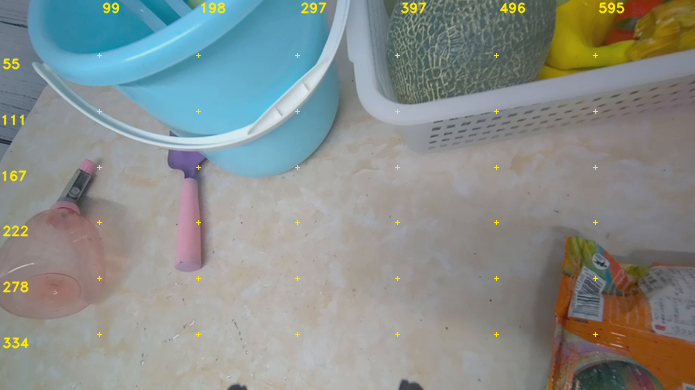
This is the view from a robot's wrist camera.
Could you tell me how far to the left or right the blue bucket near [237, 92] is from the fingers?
left 5.9 cm

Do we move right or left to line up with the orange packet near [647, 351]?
right

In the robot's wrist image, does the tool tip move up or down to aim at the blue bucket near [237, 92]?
up

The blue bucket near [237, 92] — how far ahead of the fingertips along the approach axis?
14.6 cm

